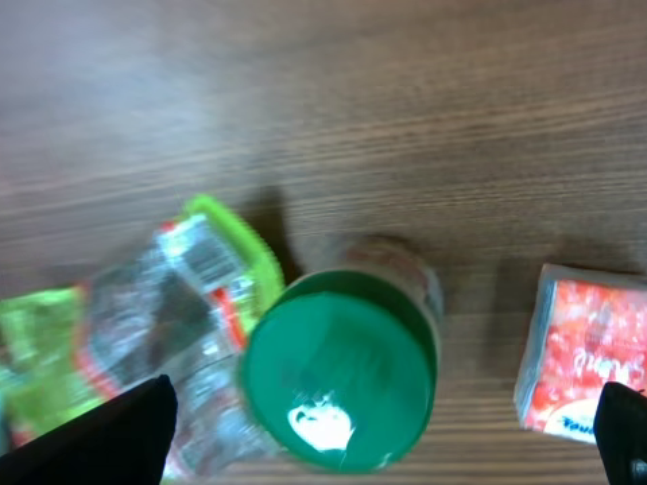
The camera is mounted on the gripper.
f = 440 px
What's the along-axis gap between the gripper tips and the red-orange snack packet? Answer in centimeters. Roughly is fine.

8 cm

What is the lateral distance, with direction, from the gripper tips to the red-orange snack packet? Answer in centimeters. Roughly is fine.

9 cm right

